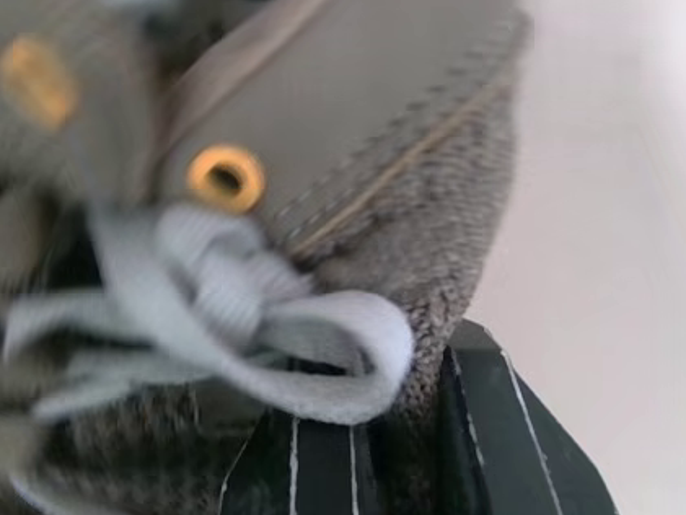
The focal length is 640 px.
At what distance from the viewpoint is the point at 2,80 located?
6.5 cm

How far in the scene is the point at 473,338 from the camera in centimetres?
8.0

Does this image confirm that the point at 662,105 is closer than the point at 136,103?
No

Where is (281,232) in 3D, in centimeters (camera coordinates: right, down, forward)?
(-0.7, -0.3, 7.3)

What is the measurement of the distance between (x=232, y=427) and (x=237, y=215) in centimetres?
2.5

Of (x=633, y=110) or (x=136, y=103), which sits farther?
(x=633, y=110)

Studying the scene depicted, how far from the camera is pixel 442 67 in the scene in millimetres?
76

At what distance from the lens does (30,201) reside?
0.227 feet

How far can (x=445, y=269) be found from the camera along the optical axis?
77 mm

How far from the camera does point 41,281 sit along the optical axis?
7.1cm

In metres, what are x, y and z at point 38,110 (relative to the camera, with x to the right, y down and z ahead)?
(-0.032, -0.015, 0.066)

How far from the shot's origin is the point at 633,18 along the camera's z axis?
156mm

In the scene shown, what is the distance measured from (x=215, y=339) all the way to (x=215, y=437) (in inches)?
0.57

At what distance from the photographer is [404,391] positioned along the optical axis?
7.4cm

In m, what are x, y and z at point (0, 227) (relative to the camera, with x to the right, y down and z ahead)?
(-0.037, -0.003, 0.069)

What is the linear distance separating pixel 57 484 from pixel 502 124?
0.071 m

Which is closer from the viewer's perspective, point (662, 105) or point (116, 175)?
point (116, 175)

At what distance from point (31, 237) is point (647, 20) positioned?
148mm

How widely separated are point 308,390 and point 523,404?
2.4 cm

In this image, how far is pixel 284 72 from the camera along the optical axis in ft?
0.232
